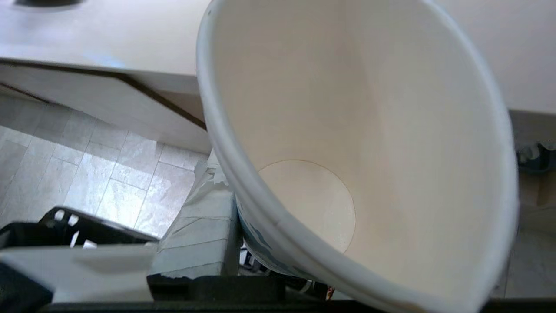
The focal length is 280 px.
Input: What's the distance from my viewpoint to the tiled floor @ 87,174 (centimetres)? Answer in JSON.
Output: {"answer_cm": 179}
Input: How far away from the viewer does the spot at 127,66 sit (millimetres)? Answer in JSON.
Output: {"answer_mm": 482}
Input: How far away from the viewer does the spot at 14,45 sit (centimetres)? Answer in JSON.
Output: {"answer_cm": 68}
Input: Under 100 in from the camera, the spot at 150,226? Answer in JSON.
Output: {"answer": true}
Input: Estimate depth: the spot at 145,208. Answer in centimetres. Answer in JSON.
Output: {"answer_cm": 156}
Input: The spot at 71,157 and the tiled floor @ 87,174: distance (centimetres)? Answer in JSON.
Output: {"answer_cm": 22}
